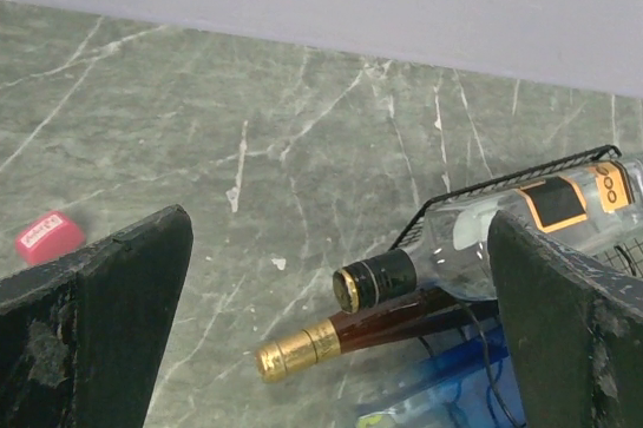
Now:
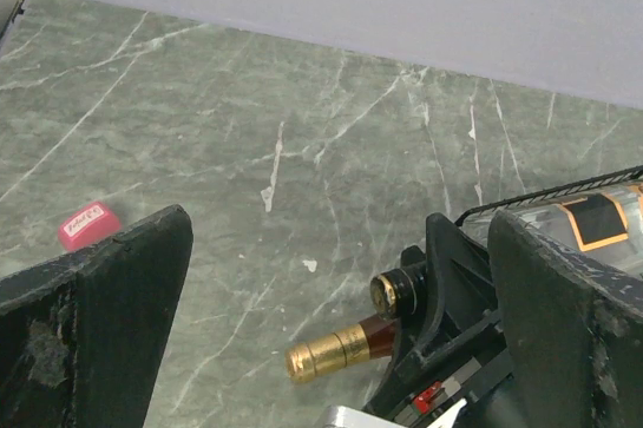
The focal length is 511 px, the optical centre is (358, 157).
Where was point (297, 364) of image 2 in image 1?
[268, 363]
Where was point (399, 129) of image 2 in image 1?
[364, 123]
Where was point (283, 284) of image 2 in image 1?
[253, 284]
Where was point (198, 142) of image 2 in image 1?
[160, 145]
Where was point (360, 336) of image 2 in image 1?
[330, 331]
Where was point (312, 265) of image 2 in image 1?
[281, 263]
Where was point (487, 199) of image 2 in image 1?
[453, 188]
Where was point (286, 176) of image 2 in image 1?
[251, 175]
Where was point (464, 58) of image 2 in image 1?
[427, 49]
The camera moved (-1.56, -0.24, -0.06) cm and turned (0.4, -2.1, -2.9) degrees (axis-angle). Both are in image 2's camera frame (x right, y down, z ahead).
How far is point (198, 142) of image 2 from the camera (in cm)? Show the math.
Match in image 1: (160, 145)
Lens distortion: small
Corrected for the turn = (160, 145) rotated by (-0.4, 2.1, 2.9) degrees = (182, 139)
Disparity in x = 182 - 198 = -16 px
Pixels from centre = 182 - 358 = -176 px
Depth = (focal length × move right - pixels from centre × move ahead) / disparity = (511 × (-1.56) - (-176) × (-0.06)) / (-16) = (-797.16 - 10.56) / (-16) = -807.72 / (-16) = 50.5 cm
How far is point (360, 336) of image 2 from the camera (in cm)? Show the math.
Match in image 1: (330, 331)
Lens distortion: small
Corrected for the turn = (330, 331) rotated by (-0.4, 2.1, 2.9) degrees = (340, 334)
Disparity in x = 340 - 360 = -20 px
Pixels from centre = 340 - 358 = -18 px
Depth = (focal length × move right - pixels from centre × move ahead) / disparity = (511 × (-1.56) - (-18) × (-0.06)) / (-20) = (-797.16 - 1.08) / (-20) = -798.24 / (-20) = 39.9 cm
